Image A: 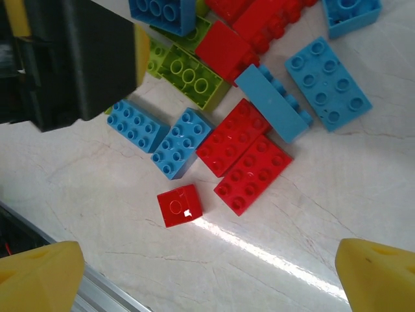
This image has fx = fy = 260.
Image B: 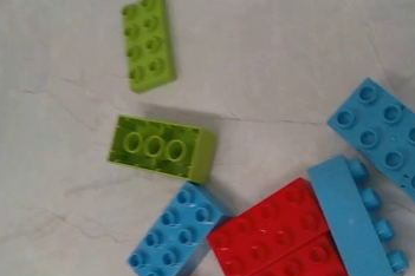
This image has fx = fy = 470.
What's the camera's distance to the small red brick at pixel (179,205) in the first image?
0.232 m

